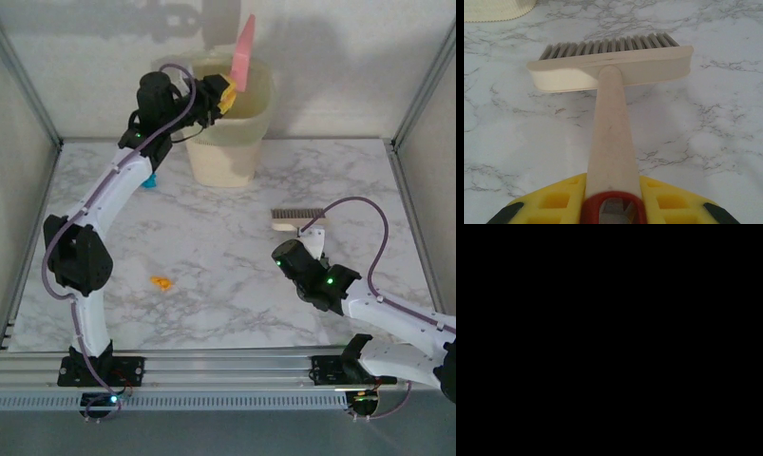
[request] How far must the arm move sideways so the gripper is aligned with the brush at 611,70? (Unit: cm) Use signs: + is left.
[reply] +0.3
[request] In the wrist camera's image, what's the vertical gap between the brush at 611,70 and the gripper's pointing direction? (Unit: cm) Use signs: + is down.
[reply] -4.1
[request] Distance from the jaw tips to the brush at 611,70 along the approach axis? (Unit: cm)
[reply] 8.3
